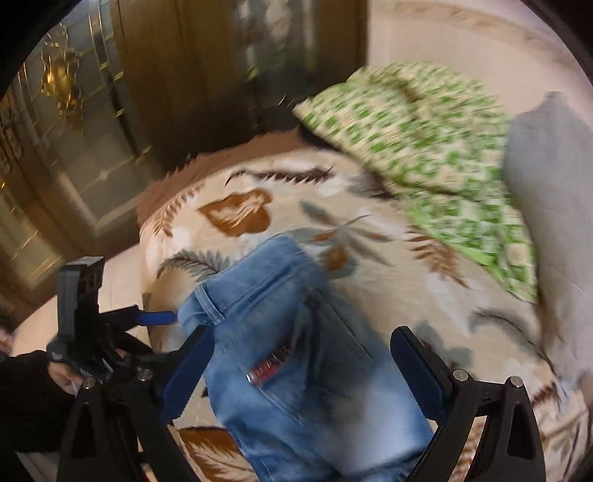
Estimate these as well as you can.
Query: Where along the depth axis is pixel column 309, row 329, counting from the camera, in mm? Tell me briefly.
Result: From the lens, pixel column 309, row 329 is about 217 millimeters away.
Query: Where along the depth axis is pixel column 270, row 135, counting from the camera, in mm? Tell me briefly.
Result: From the lens, pixel column 270, row 135 is about 540 millimeters away.
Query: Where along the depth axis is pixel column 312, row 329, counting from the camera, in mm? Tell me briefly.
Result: From the lens, pixel column 312, row 329 is about 217 millimeters away.
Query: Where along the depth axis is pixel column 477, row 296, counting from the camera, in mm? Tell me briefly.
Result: From the lens, pixel column 477, row 296 is about 296 millimeters away.
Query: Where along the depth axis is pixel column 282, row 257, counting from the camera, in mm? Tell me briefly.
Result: From the lens, pixel column 282, row 257 is about 265 millimeters away.
